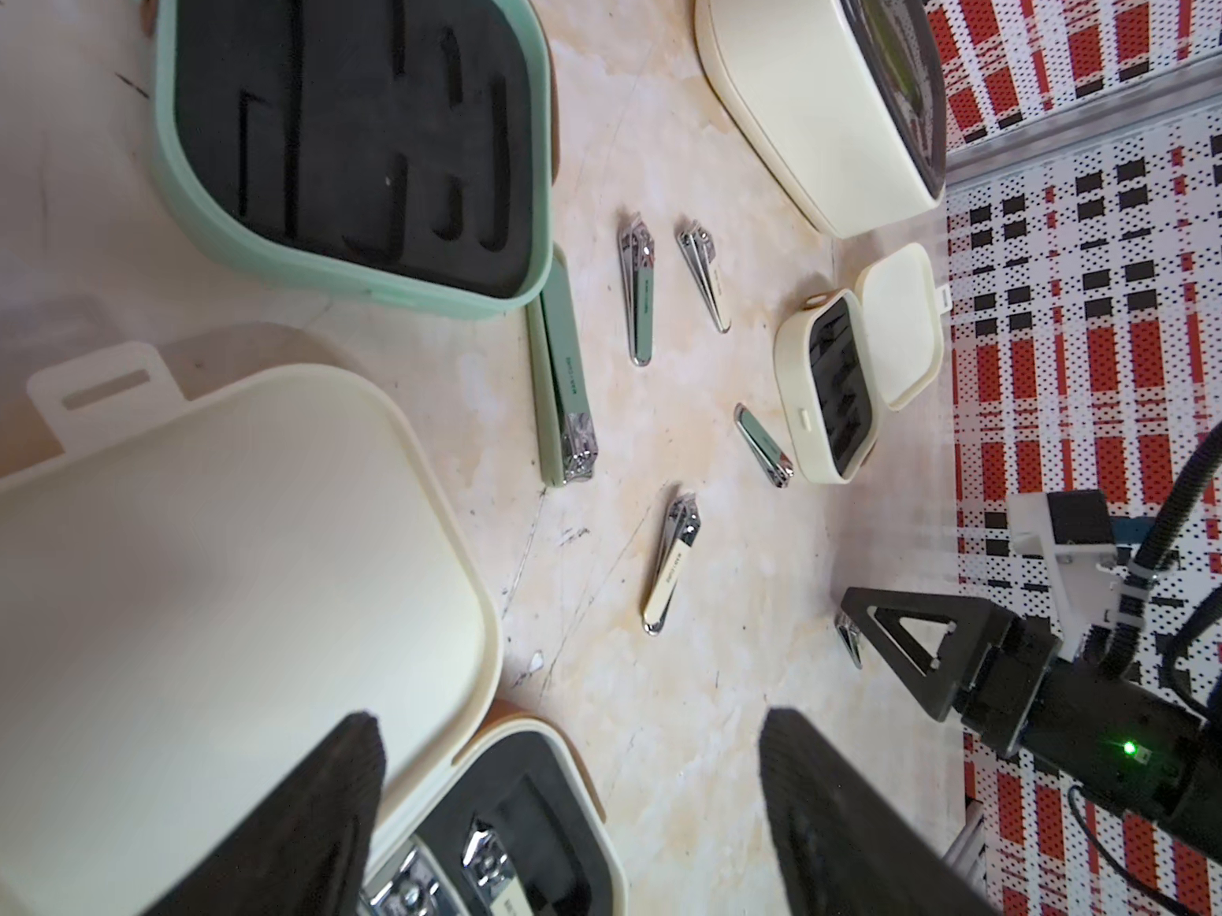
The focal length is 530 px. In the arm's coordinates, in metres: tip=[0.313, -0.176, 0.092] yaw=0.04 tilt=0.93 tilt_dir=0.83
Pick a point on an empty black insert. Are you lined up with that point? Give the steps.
Empty black insert: pixel (369, 119)
Spot straight below the gripper: (383, 658)
Error right in the image ~ -0.016 m
Error up in the image ~ 0.139 m
Image right, in the arm's axes = (cos(yaw), sin(yaw)) = (cos(0.04), sin(0.04)) = (0.999, 0.040)
Image up, in the arm's axes = (-sin(yaw), cos(yaw)) = (-0.040, 0.999)
Move = error right * image right + error up * image up = -0.016 * (0.999, 0.040) + 0.139 * (-0.040, 0.999) = (-0.022, 0.138) m
Target = tip + move = (0.313, -0.176) + (-0.022, 0.138) = (0.291, -0.038) m
Length of the move = sqrt((-0.022)**2 + 0.138**2) = 0.140 m
Lined up (within 0.02 m)? 0.140 >= 0.02, so no
